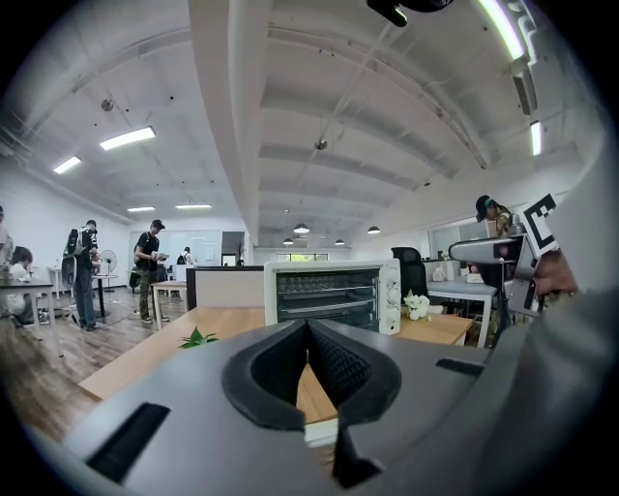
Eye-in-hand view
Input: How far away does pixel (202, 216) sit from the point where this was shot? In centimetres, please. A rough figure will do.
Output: Estimated at 438 cm.
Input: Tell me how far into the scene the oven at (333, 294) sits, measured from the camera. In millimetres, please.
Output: Around 402 mm.
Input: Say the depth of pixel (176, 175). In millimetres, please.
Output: Pixel (176, 175) sits about 2982 mm away.
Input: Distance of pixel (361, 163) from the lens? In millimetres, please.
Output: 3284 mm or so.
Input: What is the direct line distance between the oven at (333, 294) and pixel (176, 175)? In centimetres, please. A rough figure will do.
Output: Estimated: 493 cm.
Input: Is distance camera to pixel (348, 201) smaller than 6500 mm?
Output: Yes
